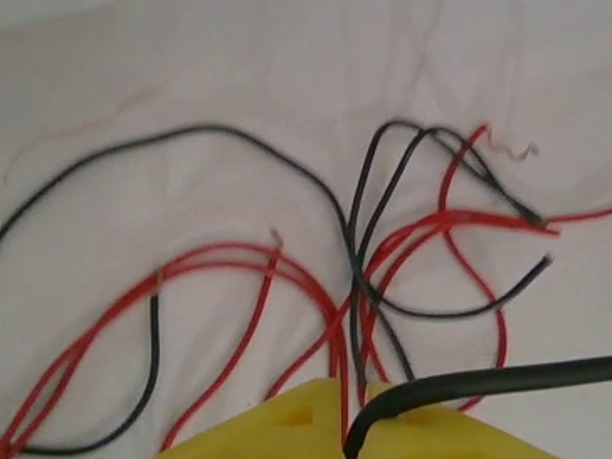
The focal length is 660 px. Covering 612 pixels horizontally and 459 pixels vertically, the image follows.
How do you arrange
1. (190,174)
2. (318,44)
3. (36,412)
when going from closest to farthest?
(36,412)
(190,174)
(318,44)

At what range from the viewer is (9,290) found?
0.272m

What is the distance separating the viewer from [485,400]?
0.295 meters

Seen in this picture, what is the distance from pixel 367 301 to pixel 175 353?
0.273ft

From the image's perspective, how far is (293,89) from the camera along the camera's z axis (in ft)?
1.009

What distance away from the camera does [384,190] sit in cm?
30.6

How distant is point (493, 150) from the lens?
12.56 inches

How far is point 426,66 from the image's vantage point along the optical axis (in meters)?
0.322

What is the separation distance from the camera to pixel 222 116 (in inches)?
11.79

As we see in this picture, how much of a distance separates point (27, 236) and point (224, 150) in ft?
0.290

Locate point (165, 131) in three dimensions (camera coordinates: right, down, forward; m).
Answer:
(-0.062, -0.043, 0.293)

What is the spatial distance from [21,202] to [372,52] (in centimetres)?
17.3

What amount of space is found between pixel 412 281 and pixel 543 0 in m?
0.172

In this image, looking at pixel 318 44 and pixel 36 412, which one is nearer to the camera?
pixel 36 412

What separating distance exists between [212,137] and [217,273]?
0.200ft

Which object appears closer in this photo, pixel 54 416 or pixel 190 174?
pixel 54 416

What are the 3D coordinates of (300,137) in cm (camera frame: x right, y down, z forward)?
(-0.3, -4.3, 30.4)

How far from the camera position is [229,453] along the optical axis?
0.246 feet

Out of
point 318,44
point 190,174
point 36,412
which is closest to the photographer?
point 36,412

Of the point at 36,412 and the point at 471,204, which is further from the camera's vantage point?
the point at 471,204

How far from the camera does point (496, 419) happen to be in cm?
29.4

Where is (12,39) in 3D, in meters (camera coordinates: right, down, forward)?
(-0.129, -0.084, 0.290)

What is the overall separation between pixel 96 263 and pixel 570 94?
24.5 centimetres
